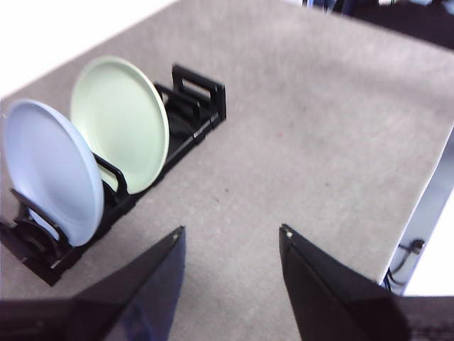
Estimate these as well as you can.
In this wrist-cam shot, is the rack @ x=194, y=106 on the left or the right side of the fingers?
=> left
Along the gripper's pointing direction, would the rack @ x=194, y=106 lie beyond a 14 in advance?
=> yes
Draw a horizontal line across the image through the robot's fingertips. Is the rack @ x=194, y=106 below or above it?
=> above
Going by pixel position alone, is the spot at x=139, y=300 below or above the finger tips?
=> below
